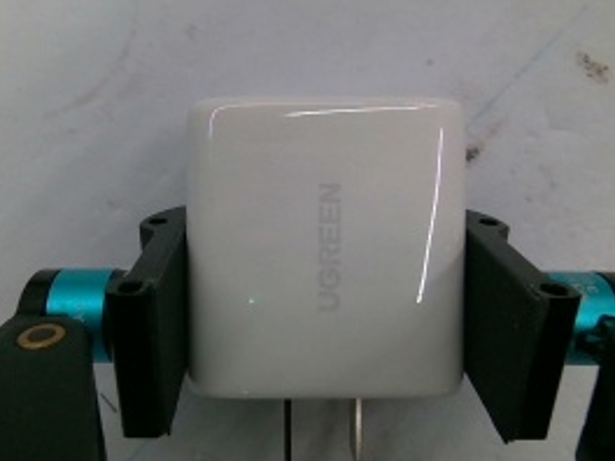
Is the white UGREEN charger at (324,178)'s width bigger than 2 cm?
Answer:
yes
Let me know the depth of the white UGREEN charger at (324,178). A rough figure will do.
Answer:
It's 7 cm away.
